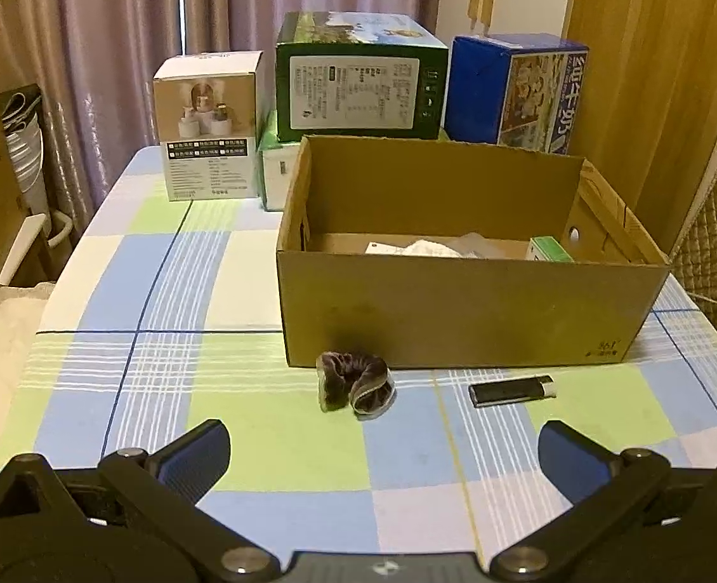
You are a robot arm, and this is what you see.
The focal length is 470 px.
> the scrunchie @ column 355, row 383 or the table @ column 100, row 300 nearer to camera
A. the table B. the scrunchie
B
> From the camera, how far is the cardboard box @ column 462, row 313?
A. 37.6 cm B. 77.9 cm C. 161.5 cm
A
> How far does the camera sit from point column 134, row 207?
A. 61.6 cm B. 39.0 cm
A
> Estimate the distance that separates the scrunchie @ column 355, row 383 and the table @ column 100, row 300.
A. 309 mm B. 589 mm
A
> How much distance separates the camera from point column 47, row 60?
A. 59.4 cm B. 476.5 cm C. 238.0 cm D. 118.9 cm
D
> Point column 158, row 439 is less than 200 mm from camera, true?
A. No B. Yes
A
